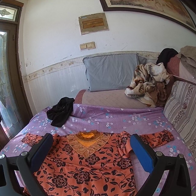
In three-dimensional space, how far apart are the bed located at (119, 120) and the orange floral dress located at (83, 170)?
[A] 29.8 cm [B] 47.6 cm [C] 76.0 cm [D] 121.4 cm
[B] 47.6 cm
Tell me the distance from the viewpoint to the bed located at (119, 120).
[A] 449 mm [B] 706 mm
[B] 706 mm
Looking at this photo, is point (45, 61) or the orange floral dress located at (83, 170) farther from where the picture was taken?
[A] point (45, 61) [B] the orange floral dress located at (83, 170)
[A] point (45, 61)
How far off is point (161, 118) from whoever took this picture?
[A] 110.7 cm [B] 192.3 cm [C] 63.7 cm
[C] 63.7 cm
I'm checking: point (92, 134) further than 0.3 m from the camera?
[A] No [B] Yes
[B] Yes
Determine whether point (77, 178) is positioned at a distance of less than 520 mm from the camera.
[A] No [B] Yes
[B] Yes
